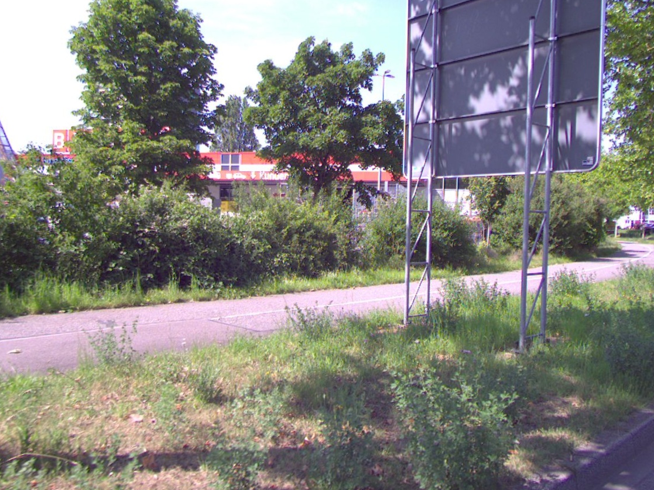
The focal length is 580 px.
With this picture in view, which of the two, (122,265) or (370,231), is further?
(370,231)

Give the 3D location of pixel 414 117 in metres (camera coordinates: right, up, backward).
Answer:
(1.21, 1.73, -8.24)

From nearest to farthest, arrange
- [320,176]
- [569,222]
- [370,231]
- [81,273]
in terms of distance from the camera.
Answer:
1. [81,273]
2. [370,231]
3. [320,176]
4. [569,222]

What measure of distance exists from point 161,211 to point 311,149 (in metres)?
10.9

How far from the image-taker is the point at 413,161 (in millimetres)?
8245

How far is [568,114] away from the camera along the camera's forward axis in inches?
285

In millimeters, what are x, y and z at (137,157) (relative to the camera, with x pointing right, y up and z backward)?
(-5765, 2563, -17200)

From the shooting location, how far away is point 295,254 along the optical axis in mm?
14235

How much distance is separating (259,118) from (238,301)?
45.6 feet

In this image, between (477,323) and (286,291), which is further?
(286,291)

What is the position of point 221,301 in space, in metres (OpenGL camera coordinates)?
(-2.00, -1.03, -10.85)

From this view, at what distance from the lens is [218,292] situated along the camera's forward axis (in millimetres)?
11408

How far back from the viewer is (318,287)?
1343 cm

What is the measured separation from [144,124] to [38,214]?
24.9 feet

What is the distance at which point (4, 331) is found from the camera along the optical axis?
7.16 metres

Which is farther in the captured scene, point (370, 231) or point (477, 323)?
point (370, 231)

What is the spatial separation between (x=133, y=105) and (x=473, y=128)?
12.8 m

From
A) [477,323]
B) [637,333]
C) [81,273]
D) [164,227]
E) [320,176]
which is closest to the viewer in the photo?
[637,333]

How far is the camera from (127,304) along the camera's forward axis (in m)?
9.91

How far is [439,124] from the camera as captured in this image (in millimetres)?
8596

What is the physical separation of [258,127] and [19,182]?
13.7m

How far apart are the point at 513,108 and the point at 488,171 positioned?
33.1 inches

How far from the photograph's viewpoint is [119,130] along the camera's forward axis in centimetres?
1857
